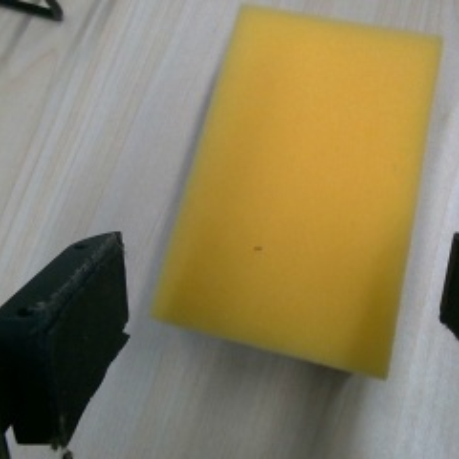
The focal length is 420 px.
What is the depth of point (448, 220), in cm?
15.5
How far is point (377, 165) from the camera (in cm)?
12.4
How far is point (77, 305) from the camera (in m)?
0.07
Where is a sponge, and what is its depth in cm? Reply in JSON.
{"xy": [303, 180], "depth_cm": 12.4}
